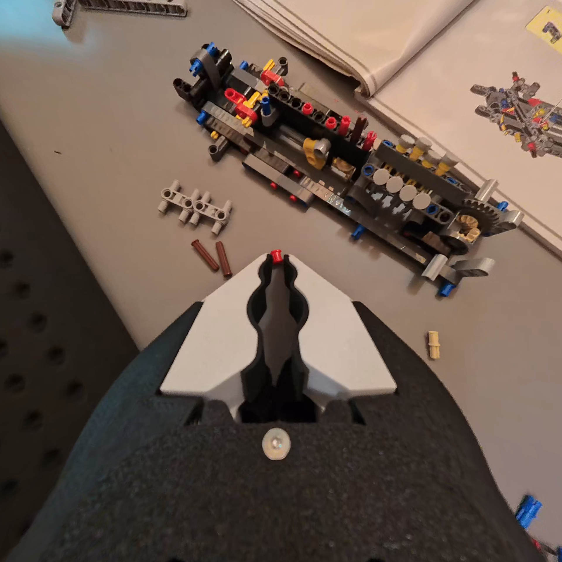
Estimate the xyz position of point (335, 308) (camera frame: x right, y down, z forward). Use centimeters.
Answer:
(2.1, 1.1, 9.2)

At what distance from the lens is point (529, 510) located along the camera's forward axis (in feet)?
0.40

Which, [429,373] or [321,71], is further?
[321,71]

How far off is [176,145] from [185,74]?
0.204 ft

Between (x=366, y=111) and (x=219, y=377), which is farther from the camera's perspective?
(x=366, y=111)

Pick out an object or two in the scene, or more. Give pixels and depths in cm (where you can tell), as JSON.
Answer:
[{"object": "small red pin", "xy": [276, 255]}, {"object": "half-built chassis", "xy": [334, 158], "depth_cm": 15.4}, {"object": "tan pin", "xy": [434, 345], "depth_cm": 13.8}, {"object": "booklet", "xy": [426, 61], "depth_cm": 17.4}, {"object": "grey beam", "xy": [121, 7], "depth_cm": 19.0}]

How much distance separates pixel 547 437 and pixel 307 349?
0.17 m

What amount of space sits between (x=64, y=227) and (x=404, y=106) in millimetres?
249

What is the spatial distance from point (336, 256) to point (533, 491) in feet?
0.55

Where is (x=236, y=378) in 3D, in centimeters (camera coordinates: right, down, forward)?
(-1.3, 2.8, 6.7)

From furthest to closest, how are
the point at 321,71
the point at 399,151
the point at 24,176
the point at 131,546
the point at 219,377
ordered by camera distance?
the point at 321,71, the point at 24,176, the point at 399,151, the point at 219,377, the point at 131,546

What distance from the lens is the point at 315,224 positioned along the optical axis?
15.9 centimetres

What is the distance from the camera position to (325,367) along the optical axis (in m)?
0.07

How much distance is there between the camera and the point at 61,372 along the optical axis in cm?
12.4

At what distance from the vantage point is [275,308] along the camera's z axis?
149 mm

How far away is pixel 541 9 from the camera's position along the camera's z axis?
7.10 inches

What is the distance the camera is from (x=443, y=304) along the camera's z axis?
5.81 inches

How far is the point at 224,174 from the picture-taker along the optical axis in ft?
0.55
